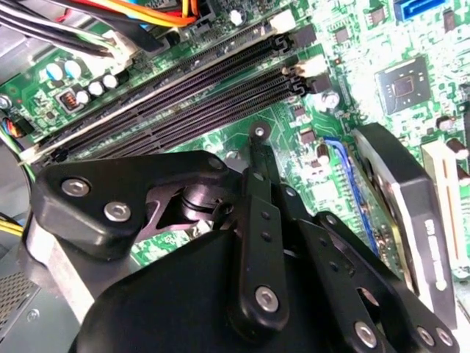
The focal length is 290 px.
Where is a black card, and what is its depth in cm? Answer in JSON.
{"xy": [401, 198], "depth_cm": 9.1}
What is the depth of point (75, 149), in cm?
16.4
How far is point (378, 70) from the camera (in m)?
0.13
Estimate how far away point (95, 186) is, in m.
0.08
